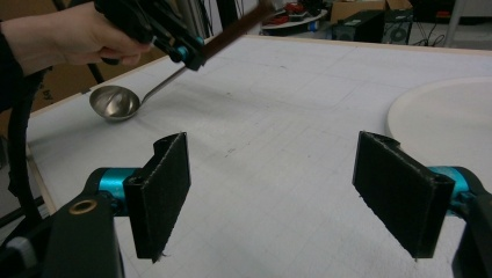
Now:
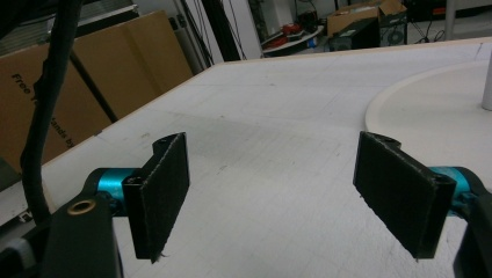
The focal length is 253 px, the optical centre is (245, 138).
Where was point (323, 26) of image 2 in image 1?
[326, 10]
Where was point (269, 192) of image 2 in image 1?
[283, 185]
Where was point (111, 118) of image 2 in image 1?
[97, 78]
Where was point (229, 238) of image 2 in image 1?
[240, 228]
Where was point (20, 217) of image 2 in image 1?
out of view
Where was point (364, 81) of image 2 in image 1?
[383, 79]
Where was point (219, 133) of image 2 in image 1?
[226, 112]
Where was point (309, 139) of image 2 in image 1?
[325, 133]
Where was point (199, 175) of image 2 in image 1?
[204, 155]
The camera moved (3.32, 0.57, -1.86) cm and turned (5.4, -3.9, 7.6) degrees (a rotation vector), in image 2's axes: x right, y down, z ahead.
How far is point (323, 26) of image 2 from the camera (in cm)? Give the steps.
In image 1: (326, 10)
Lens distortion: small
Corrected for the turn = (326, 10) rotated by (-5.4, 3.9, -7.6) degrees = (325, 26)
Shift in x = 325 - 323 = 2 px, too small to triangulate
Depth ≈ 281.5 cm
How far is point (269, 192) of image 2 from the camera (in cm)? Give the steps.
In image 1: (283, 185)
Lens distortion: small
Corrected for the turn = (283, 185) rotated by (-5.4, 3.9, -7.6) degrees = (310, 204)
Shift in x = 310 - 269 = 41 px
Pixels from centre = 310 - 245 = 65 px
Depth = (focal length · move right - pixels from centre · move ahead) / shift = (253 · 3.32 - 65 · (-1.86)) / 41 = (839.96 - (-120.9)) / 41 = 960.86 / 41 = 23.4 cm
